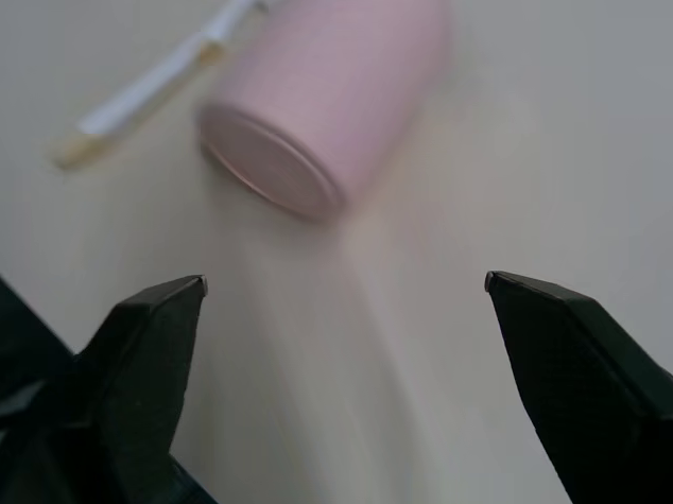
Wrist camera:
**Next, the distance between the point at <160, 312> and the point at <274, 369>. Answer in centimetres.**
13 centimetres.

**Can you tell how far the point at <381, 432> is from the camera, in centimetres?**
18 centimetres.

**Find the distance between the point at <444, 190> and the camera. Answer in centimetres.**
22 centimetres.

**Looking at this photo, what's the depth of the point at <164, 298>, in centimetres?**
8 centimetres.

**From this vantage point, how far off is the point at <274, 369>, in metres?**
0.19 metres.

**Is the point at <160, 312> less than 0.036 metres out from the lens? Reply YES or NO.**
NO.

